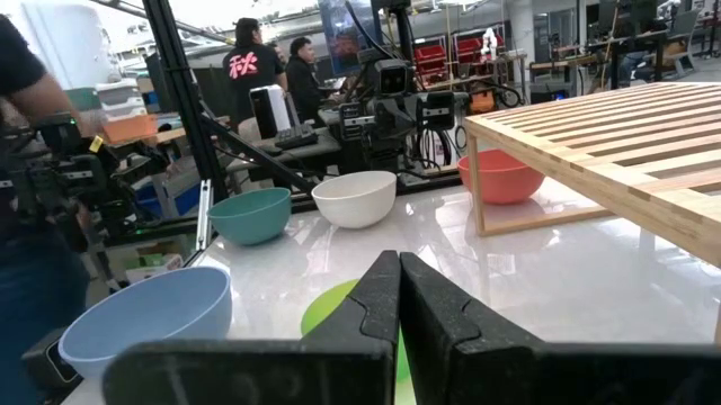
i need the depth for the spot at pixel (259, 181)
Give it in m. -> About 0.995 m from the camera.
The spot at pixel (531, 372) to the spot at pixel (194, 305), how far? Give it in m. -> ~0.514 m
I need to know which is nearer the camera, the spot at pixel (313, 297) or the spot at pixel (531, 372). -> The spot at pixel (531, 372) is closer to the camera.
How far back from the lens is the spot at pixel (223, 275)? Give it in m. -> Estimated at 0.430 m.
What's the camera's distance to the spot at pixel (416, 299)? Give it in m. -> That's 0.080 m.
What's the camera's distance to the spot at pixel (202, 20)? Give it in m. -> That's 3.974 m.
